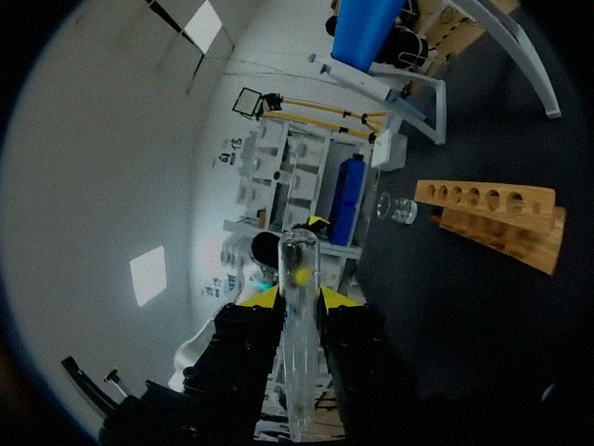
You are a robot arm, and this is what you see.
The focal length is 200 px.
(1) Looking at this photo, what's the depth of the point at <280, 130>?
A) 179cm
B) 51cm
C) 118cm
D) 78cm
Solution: A
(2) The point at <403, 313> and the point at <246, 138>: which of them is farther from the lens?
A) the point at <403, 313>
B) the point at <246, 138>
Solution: B
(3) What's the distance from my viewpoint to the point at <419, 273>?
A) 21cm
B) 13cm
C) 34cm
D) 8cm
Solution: C
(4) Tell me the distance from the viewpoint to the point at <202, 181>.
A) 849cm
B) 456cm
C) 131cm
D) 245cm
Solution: D
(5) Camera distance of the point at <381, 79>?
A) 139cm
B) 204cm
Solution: B
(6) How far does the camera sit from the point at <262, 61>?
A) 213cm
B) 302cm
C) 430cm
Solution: A
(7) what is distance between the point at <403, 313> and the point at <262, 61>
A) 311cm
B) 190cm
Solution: A
